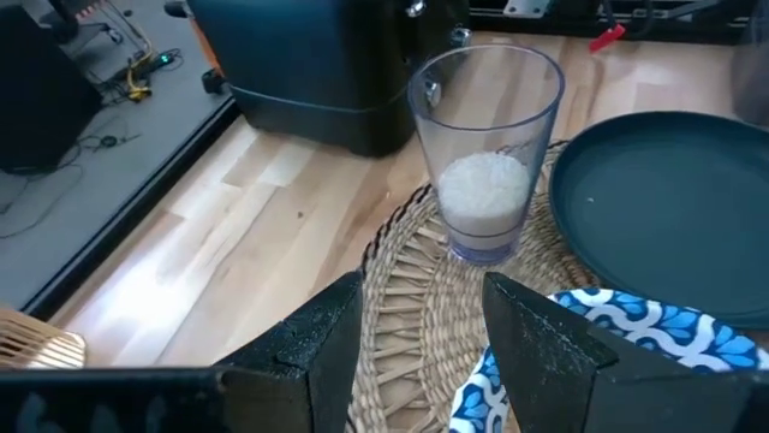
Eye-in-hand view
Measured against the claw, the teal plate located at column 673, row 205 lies right.
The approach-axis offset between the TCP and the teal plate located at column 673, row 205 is 194 millimetres.
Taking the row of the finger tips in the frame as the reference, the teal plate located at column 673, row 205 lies above it.
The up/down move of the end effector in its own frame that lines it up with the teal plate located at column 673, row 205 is 38 millimetres down.
